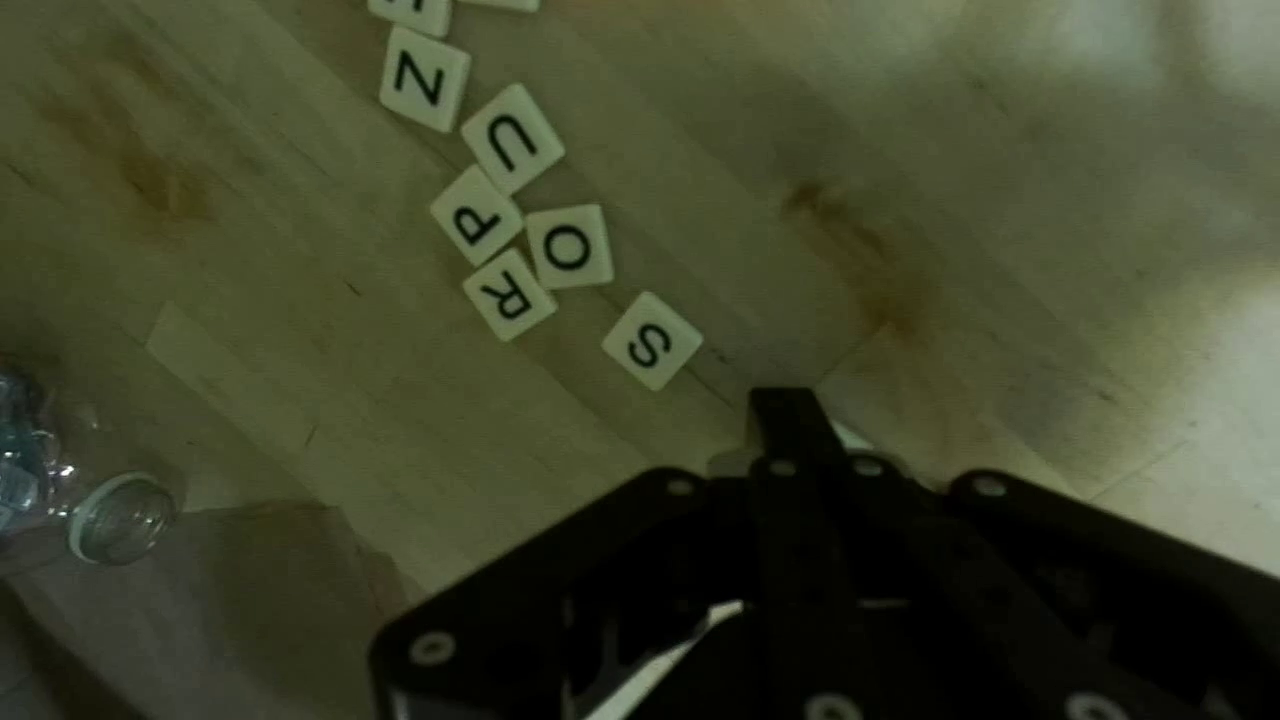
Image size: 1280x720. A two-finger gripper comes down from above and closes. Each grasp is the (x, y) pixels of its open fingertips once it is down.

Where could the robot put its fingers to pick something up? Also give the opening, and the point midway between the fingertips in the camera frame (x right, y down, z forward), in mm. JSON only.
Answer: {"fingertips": [[103, 415], [228, 567]], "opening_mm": 62, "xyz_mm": [-155, 42, 239]}

